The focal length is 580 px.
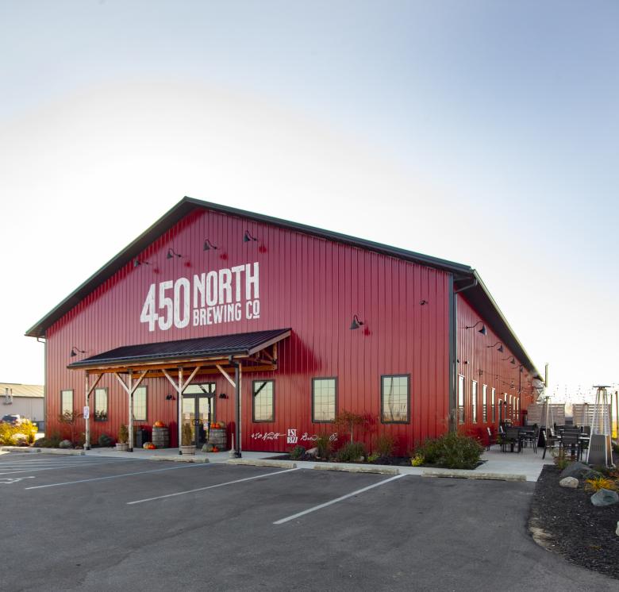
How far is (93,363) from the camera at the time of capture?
72.2 ft

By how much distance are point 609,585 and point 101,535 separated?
615cm

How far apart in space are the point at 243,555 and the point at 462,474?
7.70 metres

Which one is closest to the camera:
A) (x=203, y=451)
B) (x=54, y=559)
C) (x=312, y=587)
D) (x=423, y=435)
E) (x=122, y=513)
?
(x=312, y=587)

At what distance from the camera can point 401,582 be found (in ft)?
18.6

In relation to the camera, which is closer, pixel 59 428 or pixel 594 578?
pixel 594 578

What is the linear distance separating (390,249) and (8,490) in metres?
11.5

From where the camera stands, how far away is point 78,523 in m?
8.71

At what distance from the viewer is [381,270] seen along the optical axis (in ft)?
58.7

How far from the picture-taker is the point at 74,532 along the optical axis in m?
8.12

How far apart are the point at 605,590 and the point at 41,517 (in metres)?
8.07

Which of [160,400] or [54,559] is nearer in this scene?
[54,559]

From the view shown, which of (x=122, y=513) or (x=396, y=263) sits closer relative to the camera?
(x=122, y=513)

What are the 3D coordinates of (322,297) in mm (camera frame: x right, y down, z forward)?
(428, 65, 19016)

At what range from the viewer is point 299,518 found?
875cm

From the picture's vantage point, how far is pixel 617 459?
55.1 feet

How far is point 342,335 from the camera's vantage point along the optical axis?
18422mm

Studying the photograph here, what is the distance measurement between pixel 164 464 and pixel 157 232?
422 inches

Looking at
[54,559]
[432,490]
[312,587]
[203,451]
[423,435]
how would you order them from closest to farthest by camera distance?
[312,587] < [54,559] < [432,490] < [423,435] < [203,451]

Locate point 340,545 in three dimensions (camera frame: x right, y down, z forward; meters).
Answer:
(0.38, 3.04, 7.08)

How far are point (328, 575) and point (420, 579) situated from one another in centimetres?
91

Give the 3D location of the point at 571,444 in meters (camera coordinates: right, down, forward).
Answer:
(7.08, 3.99, 15.70)

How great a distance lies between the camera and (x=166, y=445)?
878 inches
